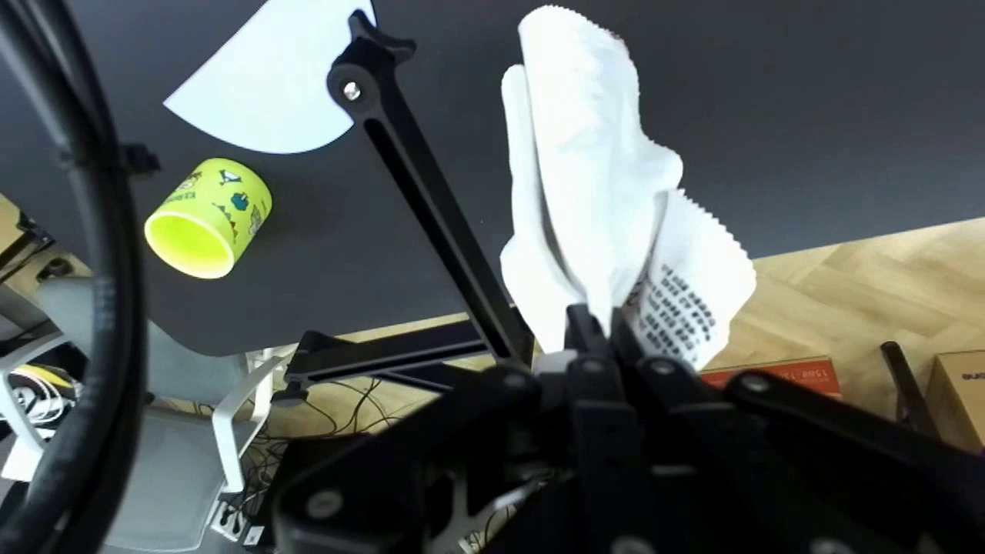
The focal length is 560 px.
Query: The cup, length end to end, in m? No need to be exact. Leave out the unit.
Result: 0.13
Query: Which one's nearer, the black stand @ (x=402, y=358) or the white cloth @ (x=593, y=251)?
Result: white cloth
